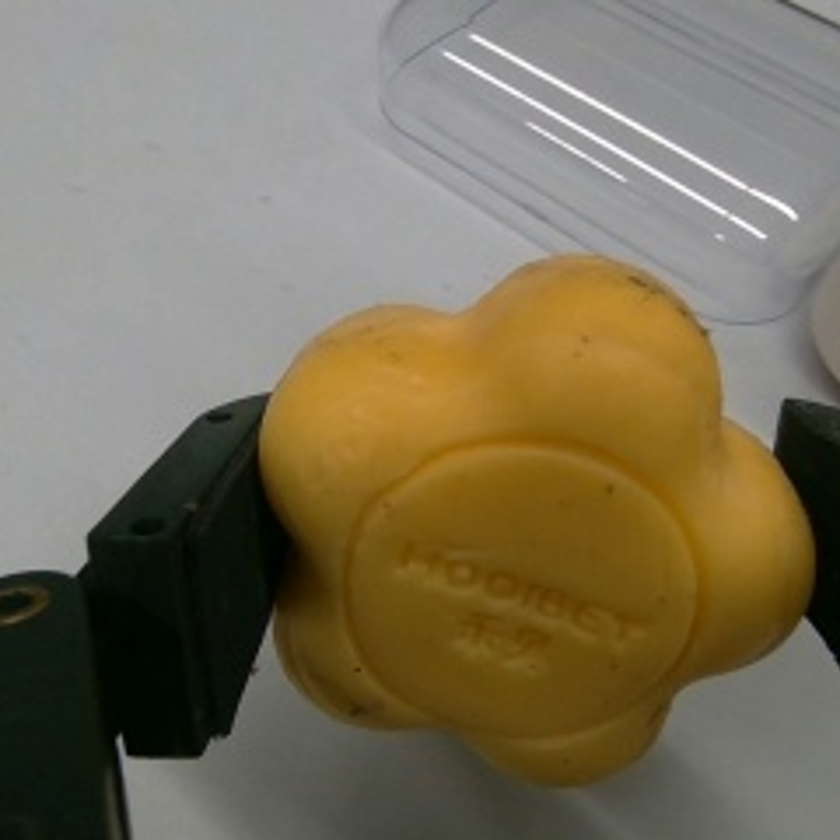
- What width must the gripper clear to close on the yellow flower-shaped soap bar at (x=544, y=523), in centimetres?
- 5.6 centimetres.
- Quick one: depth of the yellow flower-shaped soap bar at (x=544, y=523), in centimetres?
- 7.1 centimetres.
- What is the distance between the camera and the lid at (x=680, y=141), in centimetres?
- 21.1 centimetres.
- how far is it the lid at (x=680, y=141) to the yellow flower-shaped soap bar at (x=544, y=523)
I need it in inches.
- 6.8 inches.
